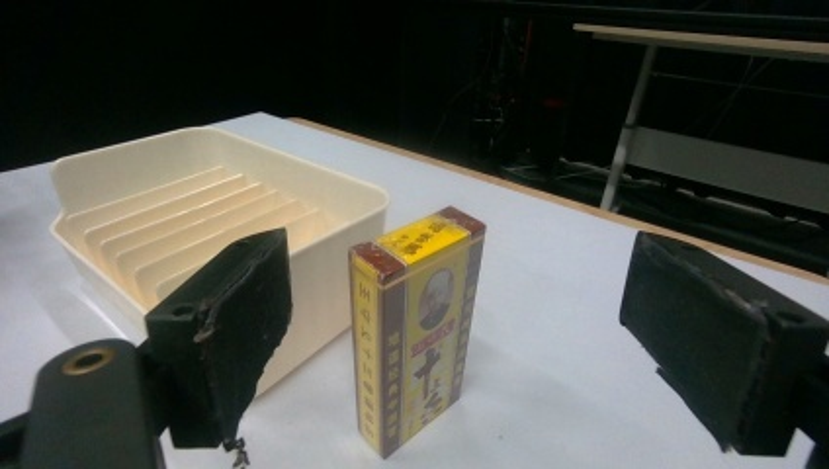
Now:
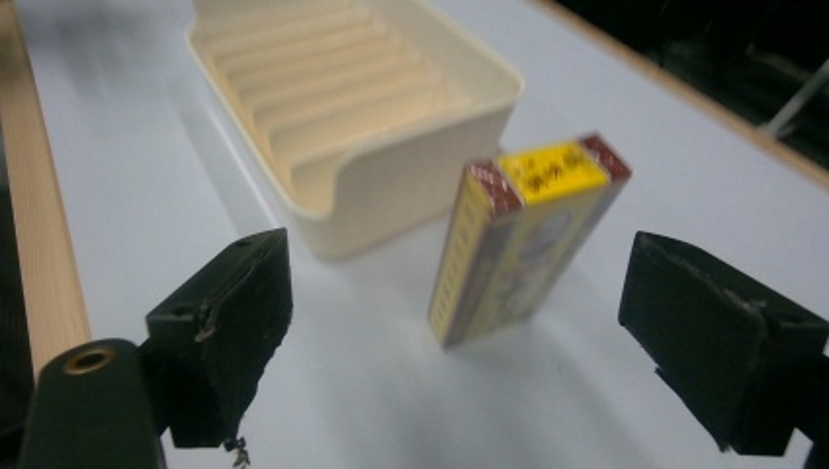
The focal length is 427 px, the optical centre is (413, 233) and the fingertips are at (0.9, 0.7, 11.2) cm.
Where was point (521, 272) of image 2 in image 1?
[429, 342]
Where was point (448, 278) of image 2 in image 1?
[365, 370]
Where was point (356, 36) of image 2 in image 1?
[233, 196]
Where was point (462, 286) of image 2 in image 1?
[379, 370]
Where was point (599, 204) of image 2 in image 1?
[471, 257]
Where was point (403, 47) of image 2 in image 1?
[278, 196]
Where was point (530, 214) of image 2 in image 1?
[413, 271]
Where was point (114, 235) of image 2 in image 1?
out of view
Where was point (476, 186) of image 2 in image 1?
[362, 264]
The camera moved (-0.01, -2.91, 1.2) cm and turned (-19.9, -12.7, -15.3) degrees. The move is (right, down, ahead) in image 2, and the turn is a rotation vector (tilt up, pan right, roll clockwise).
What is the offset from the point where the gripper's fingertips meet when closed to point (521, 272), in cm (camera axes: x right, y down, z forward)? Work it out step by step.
Same point in image 1: (429, 342)
Lens distortion: small
Without the rotation = (429, 342) rotated by (19.9, 12.7, 15.3) degrees = (514, 207)
Shift in y = 207 - 272 = -65 px
Pixels from centre = 207 - 233 = -26 px
Depth = (focal length * move down - pixels from centre * move ahead) / shift = (427 * (-2.91) - (-26) * 1.2) / (-65) = (-1242.57 - (-31.2)) / (-65) = -1211.37 / (-65) = 18.6 cm
Right of the camera = (x - centre x) * depth / focal length = (521 - 413) * 18.6 / 427 = 4.7 cm
Down from the camera = (y - centre y) * depth / focal length = (272 - 233) * 18.6 / 427 = 1.7 cm
From the fingertips = (right, down, depth) - fingertips = (4.7, 1.7, 18.6) - (0.9, 0.7, 11.2) = (3.8, 1.0, 7.4) cm
If I closed now, would that point be between the fingertips? no
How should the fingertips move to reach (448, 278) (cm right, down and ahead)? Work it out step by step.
Same point in image 1: (365, 370)
Lens distortion: small
Without the rotation = (365, 370) rotated by (19.9, 12.7, 15.3) degrees = (446, 214)
Shift in y = 214 - 278 = -64 px
Pixels from centre = 214 - 233 = -19 px
Depth = (focal length * move down - pixels from centre * move ahead) / shift = (427 * (-2.91) - (-19) * 1.2) / (-64) = (-1242.57 - (-22.8)) / (-64) = -1219.77 / (-64) = 19.1 cm
Right of the camera = (x - centre x) * depth / focal length = (448 - 413) * 19.1 / 427 = 1.6 cm
Down from the camera = (y - centre y) * depth / focal length = (278 - 233) * 19.1 / 427 = 2.0 cm
From the fingertips = (right, down, depth) - fingertips = (1.6, 2.0, 19.1) - (0.9, 0.7, 11.2) = (0.7, 1.3, 7.9) cm
If I closed now, would that point be between the fingertips? no
